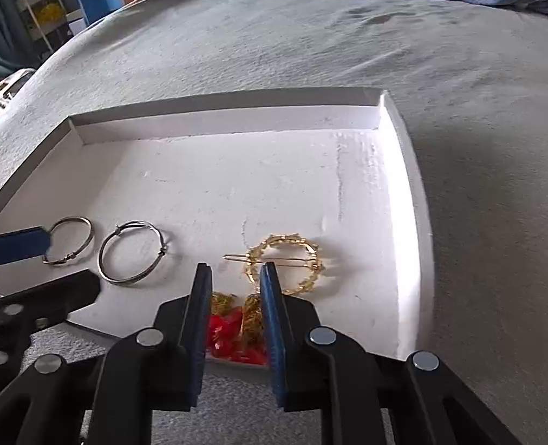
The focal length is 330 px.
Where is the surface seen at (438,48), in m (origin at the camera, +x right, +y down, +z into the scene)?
(0.222, -0.216, 0.352)

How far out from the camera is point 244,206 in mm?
210

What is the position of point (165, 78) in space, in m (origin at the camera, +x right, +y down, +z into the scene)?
(-0.135, -0.181, 0.377)

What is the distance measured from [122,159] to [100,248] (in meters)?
0.100

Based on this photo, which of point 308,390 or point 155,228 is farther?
point 155,228

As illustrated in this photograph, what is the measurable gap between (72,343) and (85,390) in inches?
4.81

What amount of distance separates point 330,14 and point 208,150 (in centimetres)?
39.1

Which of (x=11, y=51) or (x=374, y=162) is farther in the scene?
(x=11, y=51)

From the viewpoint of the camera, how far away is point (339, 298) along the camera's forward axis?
0.161 metres

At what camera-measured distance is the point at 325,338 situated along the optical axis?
0.081 m

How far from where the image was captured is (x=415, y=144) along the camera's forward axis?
0.236 m

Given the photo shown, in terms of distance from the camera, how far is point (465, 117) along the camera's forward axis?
0.252 meters

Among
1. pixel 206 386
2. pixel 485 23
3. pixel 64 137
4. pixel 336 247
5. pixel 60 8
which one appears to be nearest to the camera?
pixel 206 386

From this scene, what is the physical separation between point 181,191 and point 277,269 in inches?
3.82

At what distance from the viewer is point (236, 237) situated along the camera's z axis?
0.639 ft

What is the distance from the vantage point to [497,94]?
273 mm

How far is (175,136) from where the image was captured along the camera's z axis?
271mm

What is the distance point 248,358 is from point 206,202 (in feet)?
0.369

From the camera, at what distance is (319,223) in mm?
193

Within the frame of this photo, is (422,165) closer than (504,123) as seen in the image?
Yes

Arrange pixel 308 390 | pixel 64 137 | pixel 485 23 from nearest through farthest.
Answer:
pixel 308 390 < pixel 64 137 < pixel 485 23

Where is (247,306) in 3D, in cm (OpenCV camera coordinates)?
(-1.2, 4.1, 15.9)

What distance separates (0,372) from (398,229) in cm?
19.4
